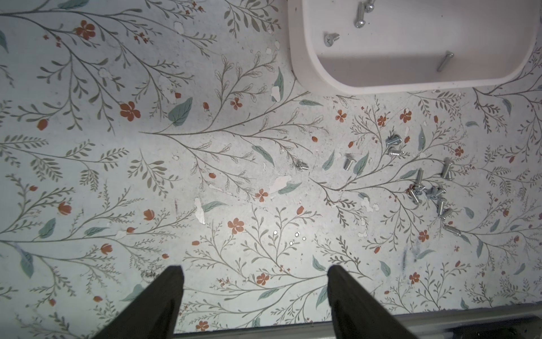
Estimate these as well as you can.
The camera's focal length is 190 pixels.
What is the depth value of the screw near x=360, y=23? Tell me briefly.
Depth: 21.2 cm.
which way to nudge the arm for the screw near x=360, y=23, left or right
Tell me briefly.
Right, as far as I can tell.
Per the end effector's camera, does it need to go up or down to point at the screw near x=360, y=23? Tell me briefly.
Up, as the camera sees it.
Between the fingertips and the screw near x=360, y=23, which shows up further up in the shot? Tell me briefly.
The screw near x=360, y=23 is further up in the shot.
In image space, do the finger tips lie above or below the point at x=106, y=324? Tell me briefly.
The finger tips appear above the point at x=106, y=324 in the camera image.
